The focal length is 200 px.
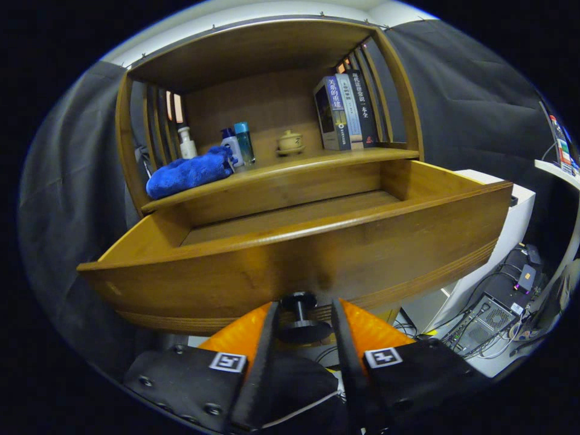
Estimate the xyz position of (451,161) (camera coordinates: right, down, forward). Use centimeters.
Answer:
(116.2, -49.8, 103.6)

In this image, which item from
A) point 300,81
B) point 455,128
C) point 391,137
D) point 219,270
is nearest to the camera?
point 219,270

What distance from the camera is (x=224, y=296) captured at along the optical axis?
146mm

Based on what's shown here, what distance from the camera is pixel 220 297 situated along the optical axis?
0.15 m

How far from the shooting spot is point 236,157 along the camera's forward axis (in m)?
0.56

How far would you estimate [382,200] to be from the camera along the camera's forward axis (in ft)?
1.33

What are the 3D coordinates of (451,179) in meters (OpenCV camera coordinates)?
(0.238, -0.069, 0.218)

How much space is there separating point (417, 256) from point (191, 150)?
24.72 inches

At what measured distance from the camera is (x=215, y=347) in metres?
0.08

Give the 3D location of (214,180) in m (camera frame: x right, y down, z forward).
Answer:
(-0.147, -0.082, 0.361)

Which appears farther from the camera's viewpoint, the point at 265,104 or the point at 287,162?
the point at 265,104

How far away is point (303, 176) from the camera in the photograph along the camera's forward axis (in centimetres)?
44.3

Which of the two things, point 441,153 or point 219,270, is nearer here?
point 219,270

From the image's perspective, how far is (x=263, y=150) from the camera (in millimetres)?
662

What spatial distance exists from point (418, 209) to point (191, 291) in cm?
19.7

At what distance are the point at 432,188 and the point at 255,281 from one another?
31.7cm

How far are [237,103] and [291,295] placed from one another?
28.09 inches

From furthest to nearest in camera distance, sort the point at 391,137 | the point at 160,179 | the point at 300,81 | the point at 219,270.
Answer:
1. the point at 300,81
2. the point at 391,137
3. the point at 160,179
4. the point at 219,270

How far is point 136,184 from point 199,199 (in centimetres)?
17.0

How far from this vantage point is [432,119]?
3.040 feet

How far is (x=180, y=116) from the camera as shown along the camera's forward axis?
0.52m

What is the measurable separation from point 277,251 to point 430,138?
1440mm

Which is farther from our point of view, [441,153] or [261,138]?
[441,153]
